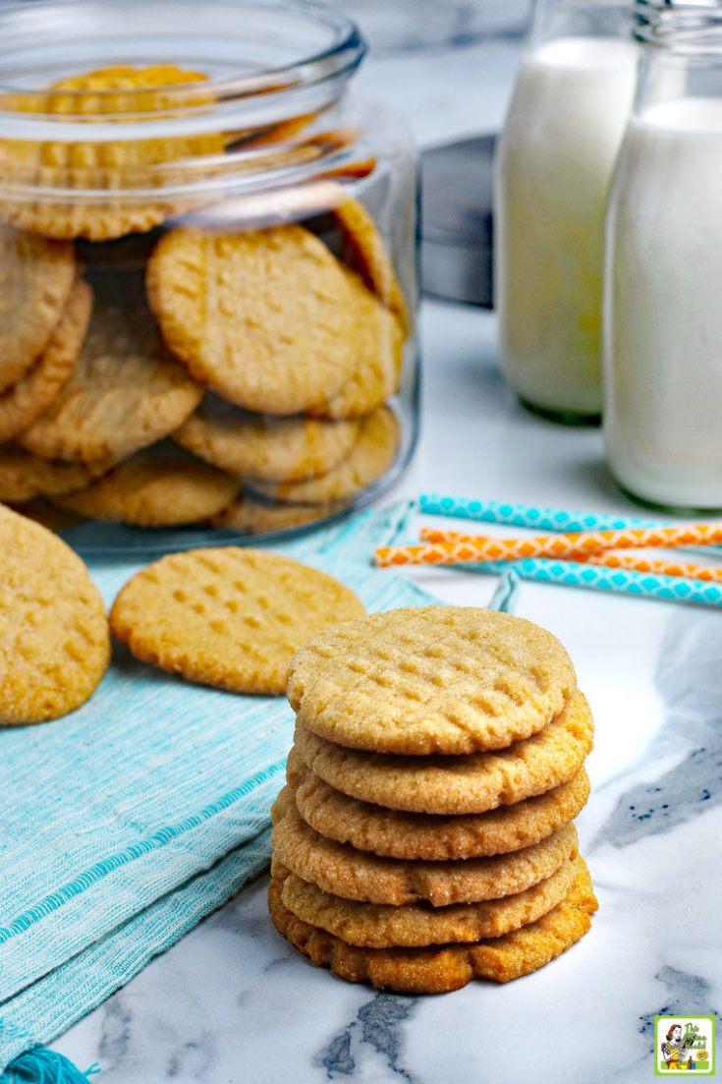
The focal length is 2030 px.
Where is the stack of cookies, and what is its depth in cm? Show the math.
Position in the image: (431, 801)
Edges: (418, 990), (448, 606)
Span in the image = √((448 − 418)² + (990 − 606)²) = 385 px
Physical span ≈ 8.4 cm
Depth = focal length × physical span ÷ span in the image = 2030 × 8.4 ÷ 385 = 44.3 cm
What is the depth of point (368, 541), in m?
0.631
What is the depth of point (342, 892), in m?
0.441
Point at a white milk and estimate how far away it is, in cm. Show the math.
Position in the image: (560, 217)
Edges: (543, 406), (573, 38)
Span in the image = √((573 − 543)² + (406 − 38)²) = 369 px
Physical span ≈ 12.1 cm
Depth = focal length × physical span ÷ span in the image = 2030 × 12.1 ÷ 369 = 66.6 cm
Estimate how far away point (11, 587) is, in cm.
54.6
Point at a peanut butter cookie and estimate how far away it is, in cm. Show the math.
Position in the image: (445, 957)
Edges: (285, 938), (587, 928)
Span in the image = √((587 − 285)² + (938 − 928)²) = 302 px
Physical span ≈ 6.7 cm
Depth = focal length × physical span ÷ span in the image = 2030 × 6.7 ÷ 302 = 45.0 cm
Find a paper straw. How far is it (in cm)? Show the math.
Position in the image: (527, 515)
Edges: (418, 504), (657, 526)
Span in the image = √((657 − 418)² + (526 − 504)²) = 240 px
Physical span ≈ 7.4 cm
Depth = focal length × physical span ÷ span in the image = 2030 × 7.4 ÷ 240 = 62.6 cm
